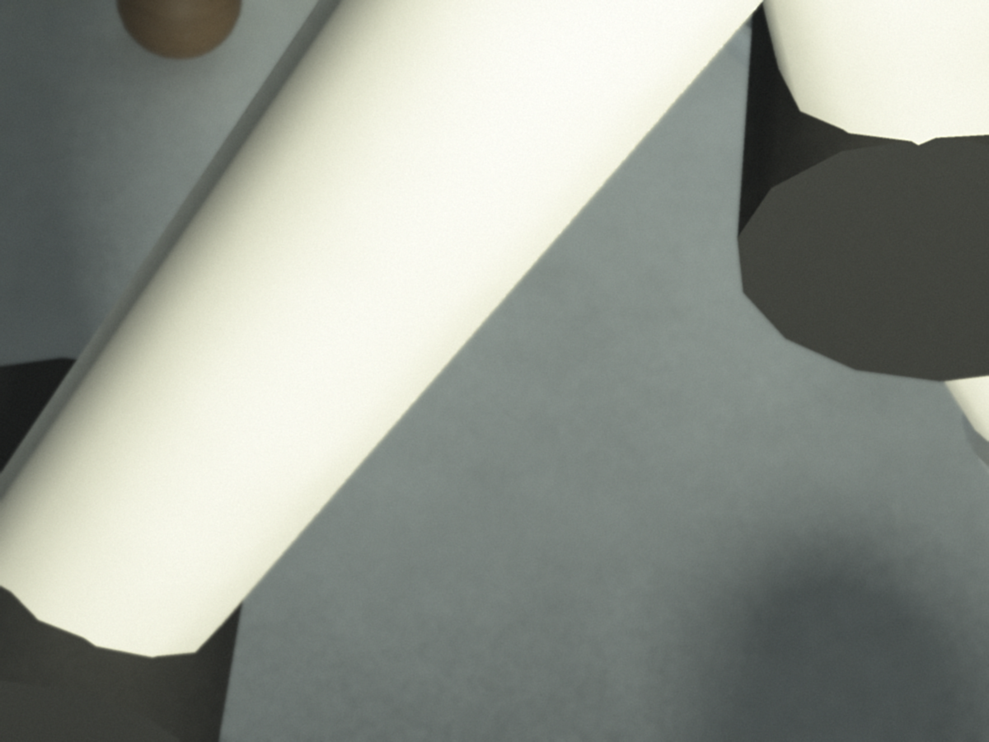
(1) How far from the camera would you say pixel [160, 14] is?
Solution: About 939 mm
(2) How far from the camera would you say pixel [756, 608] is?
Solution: About 877 mm
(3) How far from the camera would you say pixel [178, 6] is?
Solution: About 937 mm
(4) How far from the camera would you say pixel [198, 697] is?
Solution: About 613 mm
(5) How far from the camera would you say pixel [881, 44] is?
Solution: About 472 mm
